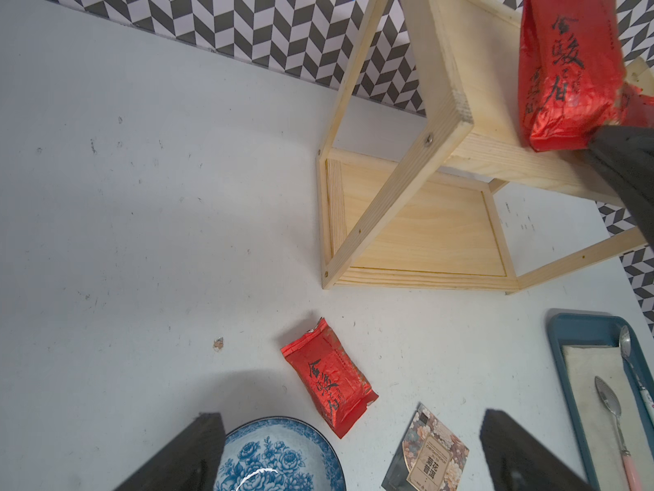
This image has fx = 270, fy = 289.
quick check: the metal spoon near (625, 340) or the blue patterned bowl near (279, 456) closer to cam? blue patterned bowl
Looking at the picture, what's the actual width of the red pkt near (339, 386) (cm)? 5.0
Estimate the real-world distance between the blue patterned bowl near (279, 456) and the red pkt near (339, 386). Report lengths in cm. 7.7
